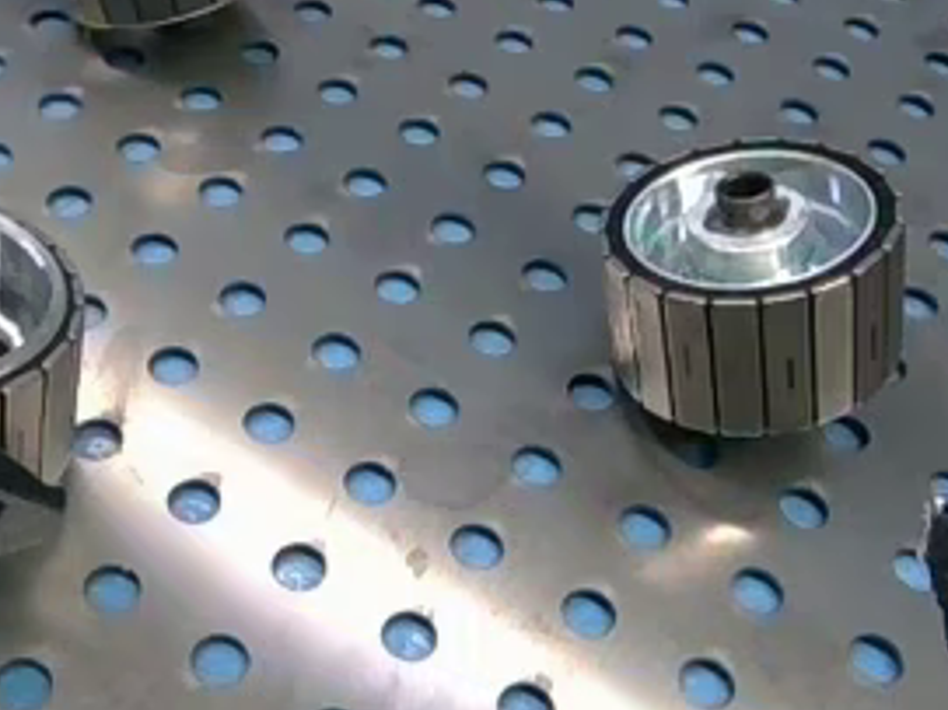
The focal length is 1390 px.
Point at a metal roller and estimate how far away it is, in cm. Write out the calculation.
Pixel: (753, 250)
Edges: (610, 288), (900, 288)
Apparent span = 900 - 610 = 290 px
True span ≈ 3.5 cm
Distance = focal length * true span / apparent span = 1390 * 3.5 / 290 = 16.8 cm
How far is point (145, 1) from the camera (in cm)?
22.1
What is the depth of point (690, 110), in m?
0.237
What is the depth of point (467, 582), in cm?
17.3
